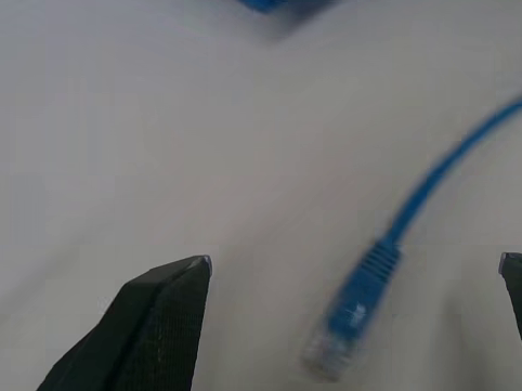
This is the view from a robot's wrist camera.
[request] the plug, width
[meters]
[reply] 0.012 m
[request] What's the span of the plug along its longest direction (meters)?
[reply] 0.046 m
